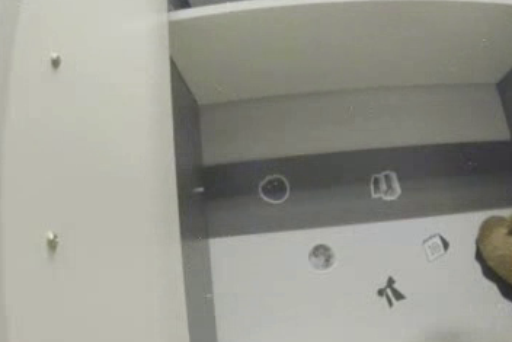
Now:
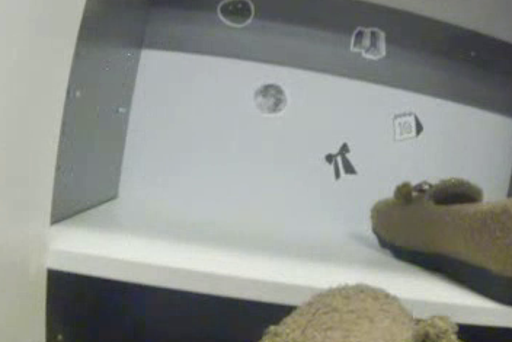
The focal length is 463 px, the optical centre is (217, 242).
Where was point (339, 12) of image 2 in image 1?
[353, 166]
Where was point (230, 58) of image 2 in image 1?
[280, 231]
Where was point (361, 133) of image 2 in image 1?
[400, 264]
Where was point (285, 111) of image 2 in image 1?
[336, 264]
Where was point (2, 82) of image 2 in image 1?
[153, 314]
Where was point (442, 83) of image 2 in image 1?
[454, 200]
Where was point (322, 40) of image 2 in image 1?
[346, 194]
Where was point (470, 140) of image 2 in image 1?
hidden
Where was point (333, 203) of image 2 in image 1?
[393, 327]
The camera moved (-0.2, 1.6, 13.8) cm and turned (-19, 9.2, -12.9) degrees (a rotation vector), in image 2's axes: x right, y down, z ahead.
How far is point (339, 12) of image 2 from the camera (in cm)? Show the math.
In image 1: (353, 166)
Lens distortion: too large to triangulate
Estimated depth ~ 51.8 cm
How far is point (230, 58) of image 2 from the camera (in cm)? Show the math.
In image 1: (280, 231)
Lens distortion: too large to triangulate
Estimated depth ~ 53.7 cm
